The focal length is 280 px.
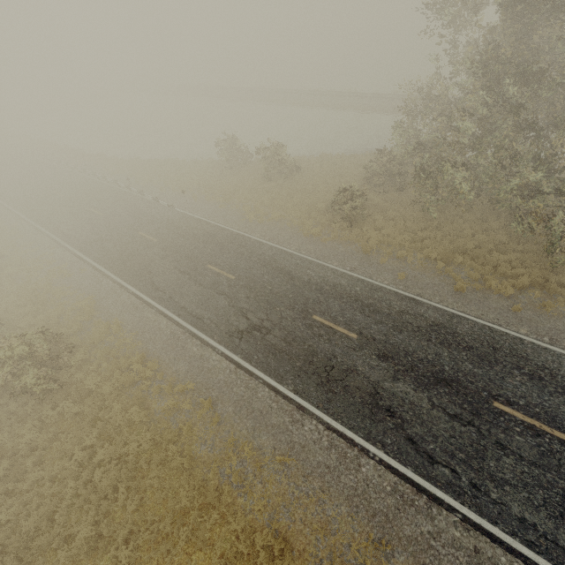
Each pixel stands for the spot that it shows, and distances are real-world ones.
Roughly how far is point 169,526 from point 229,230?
50.8 feet

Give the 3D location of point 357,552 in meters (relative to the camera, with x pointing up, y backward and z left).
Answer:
(-7.52, -7.88, -2.10)

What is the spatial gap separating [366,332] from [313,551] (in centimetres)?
757

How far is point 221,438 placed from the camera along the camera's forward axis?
10.4 meters

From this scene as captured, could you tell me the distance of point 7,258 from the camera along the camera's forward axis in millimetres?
20438

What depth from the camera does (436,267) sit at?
14961mm

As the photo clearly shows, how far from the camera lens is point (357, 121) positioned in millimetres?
34188

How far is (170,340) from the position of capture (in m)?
13.7

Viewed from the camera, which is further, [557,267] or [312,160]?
[312,160]

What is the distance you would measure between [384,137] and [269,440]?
100 feet

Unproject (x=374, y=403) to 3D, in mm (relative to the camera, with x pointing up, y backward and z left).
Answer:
(-4432, -10391, -3393)

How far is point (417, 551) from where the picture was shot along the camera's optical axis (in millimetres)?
7758

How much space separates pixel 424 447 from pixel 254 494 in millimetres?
5644

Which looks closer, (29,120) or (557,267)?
(557,267)

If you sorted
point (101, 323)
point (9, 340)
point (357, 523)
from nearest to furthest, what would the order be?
1. point (357, 523)
2. point (9, 340)
3. point (101, 323)

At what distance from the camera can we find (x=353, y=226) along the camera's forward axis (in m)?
18.5

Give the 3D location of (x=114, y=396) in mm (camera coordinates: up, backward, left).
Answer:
(-4825, -11922, 7097)

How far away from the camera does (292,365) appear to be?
1184cm

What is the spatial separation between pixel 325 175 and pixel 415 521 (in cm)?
2257

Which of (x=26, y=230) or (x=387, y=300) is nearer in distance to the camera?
(x=387, y=300)

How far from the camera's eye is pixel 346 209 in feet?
56.8

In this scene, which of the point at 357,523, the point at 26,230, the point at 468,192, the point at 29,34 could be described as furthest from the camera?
the point at 29,34
